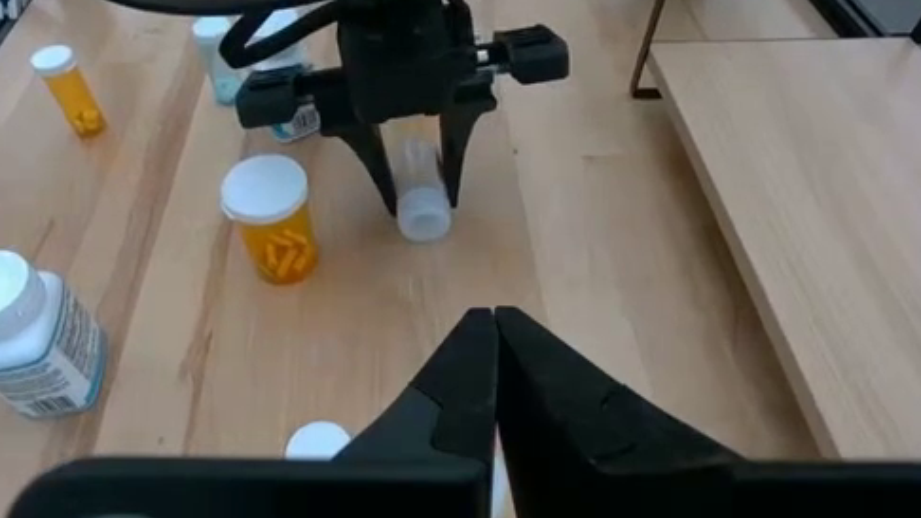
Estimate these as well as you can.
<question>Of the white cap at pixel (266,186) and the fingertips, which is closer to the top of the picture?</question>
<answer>the white cap at pixel (266,186)</answer>
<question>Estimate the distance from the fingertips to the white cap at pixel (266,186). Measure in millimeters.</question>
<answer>~237 mm</answer>
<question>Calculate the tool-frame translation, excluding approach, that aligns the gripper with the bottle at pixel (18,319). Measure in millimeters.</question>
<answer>left by 190 mm, then down by 76 mm</answer>
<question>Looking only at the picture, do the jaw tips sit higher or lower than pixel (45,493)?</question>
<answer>higher</answer>
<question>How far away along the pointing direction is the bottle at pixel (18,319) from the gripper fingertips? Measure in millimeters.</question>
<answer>~135 mm</answer>
